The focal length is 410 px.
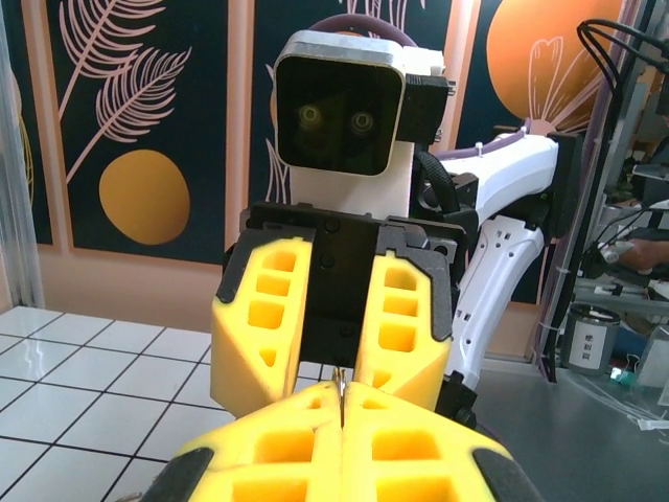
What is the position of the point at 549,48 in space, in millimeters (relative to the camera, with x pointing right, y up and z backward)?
(341, 322, -645)

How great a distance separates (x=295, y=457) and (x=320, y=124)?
10.9 cm

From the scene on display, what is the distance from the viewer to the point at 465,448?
2.53 inches

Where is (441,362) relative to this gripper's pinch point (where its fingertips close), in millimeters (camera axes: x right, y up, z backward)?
(29, 4, -21)

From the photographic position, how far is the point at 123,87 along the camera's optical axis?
2.335ft

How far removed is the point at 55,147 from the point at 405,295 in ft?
2.786

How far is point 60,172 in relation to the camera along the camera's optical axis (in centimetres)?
77.1

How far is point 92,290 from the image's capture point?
0.836 m

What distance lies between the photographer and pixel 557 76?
0.656 m

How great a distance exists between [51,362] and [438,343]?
2.344 ft

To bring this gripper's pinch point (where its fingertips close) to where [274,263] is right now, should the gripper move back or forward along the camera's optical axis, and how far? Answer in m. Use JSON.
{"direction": "forward", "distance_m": 0.048}

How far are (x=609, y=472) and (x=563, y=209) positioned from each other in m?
0.359

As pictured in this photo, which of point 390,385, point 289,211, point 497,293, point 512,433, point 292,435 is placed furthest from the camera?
point 512,433

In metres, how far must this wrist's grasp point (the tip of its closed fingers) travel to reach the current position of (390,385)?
0.016

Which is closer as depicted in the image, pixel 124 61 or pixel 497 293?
pixel 497 293

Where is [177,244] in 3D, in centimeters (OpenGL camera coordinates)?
(-29.9, 1.8, -79.4)

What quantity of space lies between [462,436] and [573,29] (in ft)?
2.513

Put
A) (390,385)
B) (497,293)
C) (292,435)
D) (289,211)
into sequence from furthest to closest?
(497,293), (289,211), (390,385), (292,435)

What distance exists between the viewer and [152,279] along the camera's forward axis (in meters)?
0.817

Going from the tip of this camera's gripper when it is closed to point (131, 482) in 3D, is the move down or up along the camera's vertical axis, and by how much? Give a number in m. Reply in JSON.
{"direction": "down", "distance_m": 0.219}

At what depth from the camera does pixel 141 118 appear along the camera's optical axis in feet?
2.385

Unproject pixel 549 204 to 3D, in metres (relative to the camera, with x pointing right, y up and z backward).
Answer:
(0.237, 0.053, -0.448)

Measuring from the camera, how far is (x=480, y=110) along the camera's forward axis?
0.681m

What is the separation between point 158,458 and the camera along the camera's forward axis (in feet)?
1.597

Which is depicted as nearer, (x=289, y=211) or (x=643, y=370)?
(x=289, y=211)

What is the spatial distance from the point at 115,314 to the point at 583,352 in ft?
2.938

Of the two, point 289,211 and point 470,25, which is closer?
point 289,211
